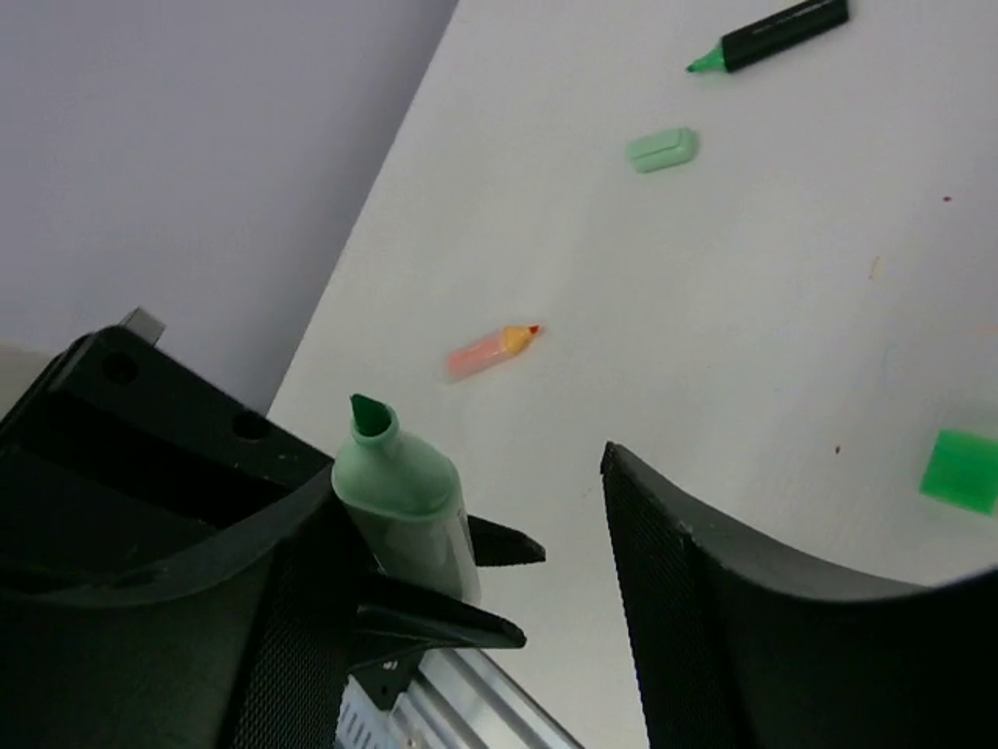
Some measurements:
If the orange pen seen at [490, 347] and the pale green cap seen at [663, 149] traded places, would the orange pen seen at [490, 347] end up to the right or left of the pale green cap seen at [663, 149]?
A) left
B) right
B) right
For the orange pen seen at [490, 347] to have a smaller x coordinate than the pale green cap seen at [663, 149], which way must the x-axis increase across the image: left or right?
A) right
B) left
A) right
With scissors working up from the picture's bottom, which of the black pen seen at [772, 35] or the pale green cap seen at [663, 149] do they reach first?
A) the pale green cap
B) the black pen
A) the pale green cap
From the middle of the image, which direction, right or left, should a sideways sweep go so that it meets the black pen seen at [772, 35] on its way to the border?
A) right
B) left
A) right
